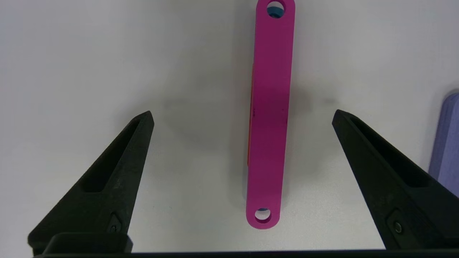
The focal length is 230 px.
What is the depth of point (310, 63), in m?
0.14
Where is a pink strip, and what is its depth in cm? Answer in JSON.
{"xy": [271, 74], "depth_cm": 12.1}
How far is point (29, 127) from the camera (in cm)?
14.1
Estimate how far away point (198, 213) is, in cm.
14.8
